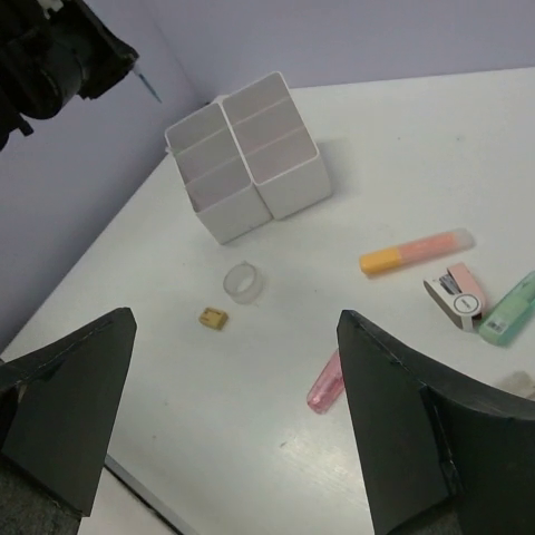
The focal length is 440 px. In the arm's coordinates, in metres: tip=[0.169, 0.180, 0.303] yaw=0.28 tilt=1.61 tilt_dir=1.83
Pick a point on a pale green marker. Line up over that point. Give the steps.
Pale green marker: pixel (522, 301)
Where the gripper would land: (417, 513)
Error right in the image ≈ 0.134 m
Error up in the image ≈ 0.154 m
Image right, in the arm's axes = (cos(yaw), sin(yaw)) = (cos(0.28), sin(0.28)) = (0.961, 0.276)
Image up, in the arm's axes = (-sin(yaw), cos(yaw)) = (-0.276, 0.961)
Move = error right * image right + error up * image up = 0.134 * (0.961, 0.276) + 0.154 * (-0.276, 0.961) = (0.086, 0.185) m
New position = tip + move = (0.169, 0.180) + (0.086, 0.185) = (0.255, 0.365) m
Length of the move = sqrt(0.086^2 + 0.185^2) = 0.204 m
Lined up before the move (within 0.02 m)? 0.204 >= 0.02, so no
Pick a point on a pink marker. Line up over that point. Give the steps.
Pink marker: pixel (328, 387)
Where the gripper would land: (417, 513)
Error right in the image ≈ -0.055 m
Error up in the image ≈ 0.115 m
Image right, in the arm's axes = (cos(yaw), sin(yaw)) = (cos(0.28), sin(0.28)) = (0.961, 0.276)
Image up, in the arm's axes = (-sin(yaw), cos(yaw)) = (-0.276, 0.961)
Move = error right * image right + error up * image up = -0.055 * (0.961, 0.276) + 0.115 * (-0.276, 0.961) = (-0.085, 0.095) m
New position = tip + move = (0.169, 0.180) + (-0.085, 0.095) = (0.084, 0.275) m
Length of the move = sqrt((-0.085)^2 + 0.095^2) = 0.127 m
Lined up before the move (within 0.02 m)? 0.127 >= 0.02, so no
